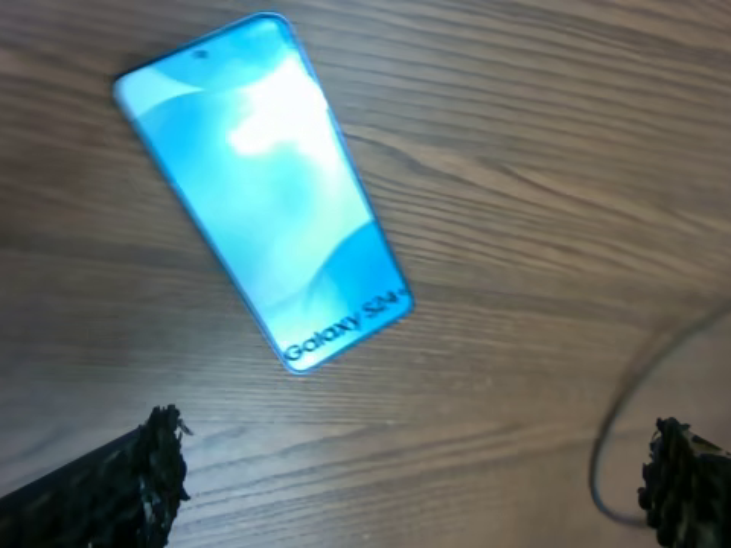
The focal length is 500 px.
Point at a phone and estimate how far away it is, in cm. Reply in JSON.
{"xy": [223, 101], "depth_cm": 20.8}
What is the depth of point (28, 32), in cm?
18.4
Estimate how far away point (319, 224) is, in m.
0.238
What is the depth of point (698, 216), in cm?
34.7
